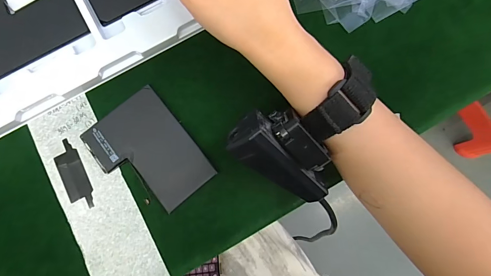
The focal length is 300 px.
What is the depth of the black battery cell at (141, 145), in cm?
23.6
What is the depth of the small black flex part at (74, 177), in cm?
23.9
